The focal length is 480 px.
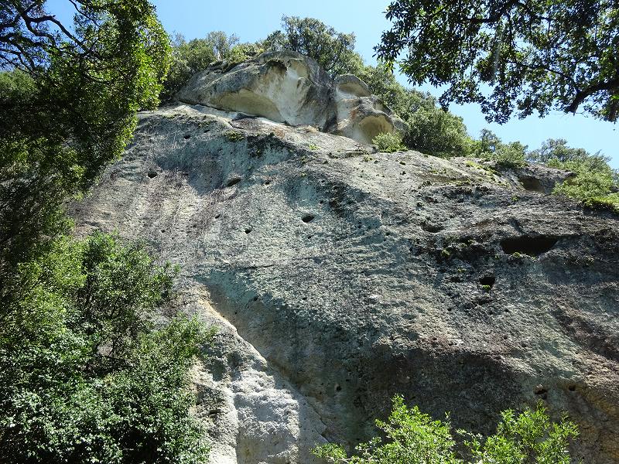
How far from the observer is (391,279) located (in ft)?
40.5

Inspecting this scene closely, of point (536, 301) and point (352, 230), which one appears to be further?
point (352, 230)

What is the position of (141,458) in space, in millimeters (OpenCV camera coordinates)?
(-3042, 4124, 8805)

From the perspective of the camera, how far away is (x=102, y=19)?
36.9 ft

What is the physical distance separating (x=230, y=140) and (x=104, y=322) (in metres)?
9.79

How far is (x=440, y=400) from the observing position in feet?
33.2

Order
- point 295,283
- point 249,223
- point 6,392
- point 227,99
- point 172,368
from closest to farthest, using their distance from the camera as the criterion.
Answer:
point 6,392 < point 172,368 < point 295,283 < point 249,223 < point 227,99

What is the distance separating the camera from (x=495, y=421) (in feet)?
31.7

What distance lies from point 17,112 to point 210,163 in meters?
8.24

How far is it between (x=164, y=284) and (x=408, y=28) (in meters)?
8.92

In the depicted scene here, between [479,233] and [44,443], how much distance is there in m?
10.6

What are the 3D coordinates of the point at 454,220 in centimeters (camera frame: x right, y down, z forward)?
(408, -34, 1365)

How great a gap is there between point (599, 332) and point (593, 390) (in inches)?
52.2

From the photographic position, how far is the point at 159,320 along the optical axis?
41.8ft

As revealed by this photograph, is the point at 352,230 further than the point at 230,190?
No

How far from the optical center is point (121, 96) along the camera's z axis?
37.0ft

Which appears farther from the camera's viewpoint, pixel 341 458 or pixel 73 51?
pixel 73 51

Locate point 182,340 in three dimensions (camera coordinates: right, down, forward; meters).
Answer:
(-2.91, 2.49, 11.09)

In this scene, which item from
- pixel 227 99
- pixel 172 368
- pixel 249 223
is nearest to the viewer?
pixel 172 368

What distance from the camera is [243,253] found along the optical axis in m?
14.5

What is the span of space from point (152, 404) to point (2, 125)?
6.74 metres

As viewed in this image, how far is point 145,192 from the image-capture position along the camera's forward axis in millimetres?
17469

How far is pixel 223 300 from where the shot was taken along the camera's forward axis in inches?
530
